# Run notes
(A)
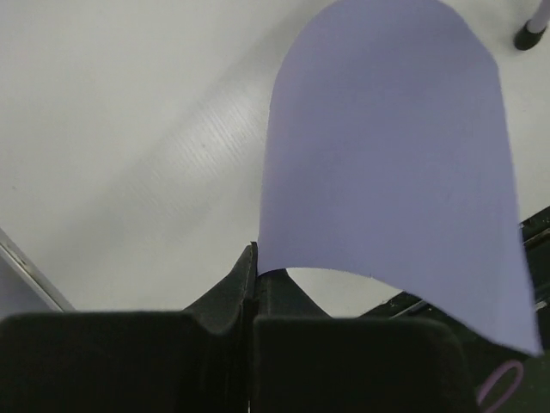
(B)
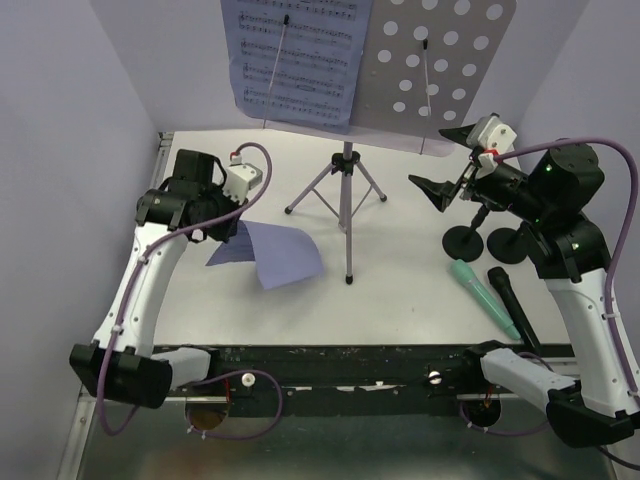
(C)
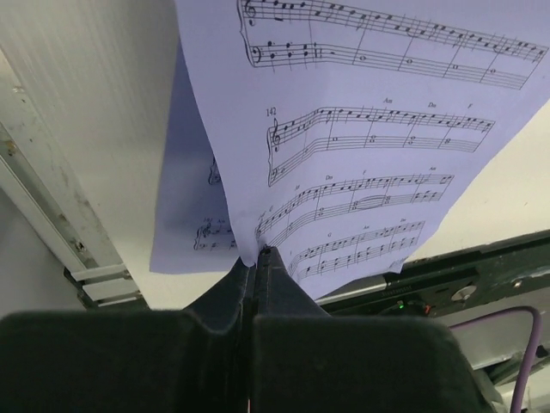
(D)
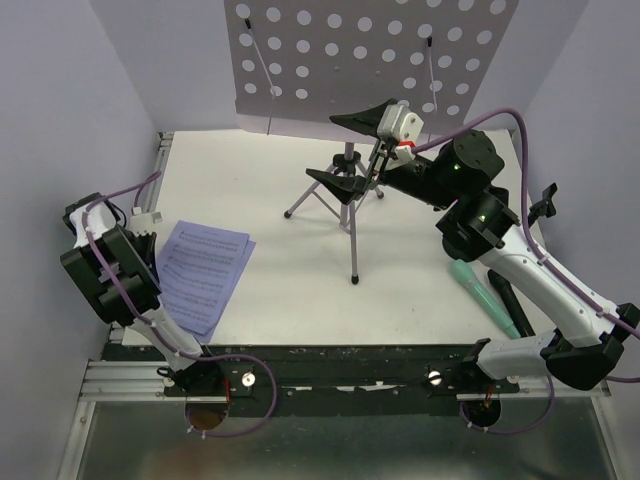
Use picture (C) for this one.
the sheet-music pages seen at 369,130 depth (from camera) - 16.4 centimetres
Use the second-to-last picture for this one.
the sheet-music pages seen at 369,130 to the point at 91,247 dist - 18.3 centimetres
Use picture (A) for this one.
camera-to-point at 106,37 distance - 32.3 centimetres
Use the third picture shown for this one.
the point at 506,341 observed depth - 66.5 centimetres
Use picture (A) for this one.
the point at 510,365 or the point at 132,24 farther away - The point at 510,365
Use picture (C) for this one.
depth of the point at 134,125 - 14.4 centimetres
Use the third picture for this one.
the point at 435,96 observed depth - 16.6 centimetres
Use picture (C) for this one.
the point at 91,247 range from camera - 21.5 centimetres
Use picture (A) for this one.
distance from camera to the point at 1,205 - 37.2 centimetres
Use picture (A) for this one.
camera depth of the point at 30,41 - 32.7 centimetres
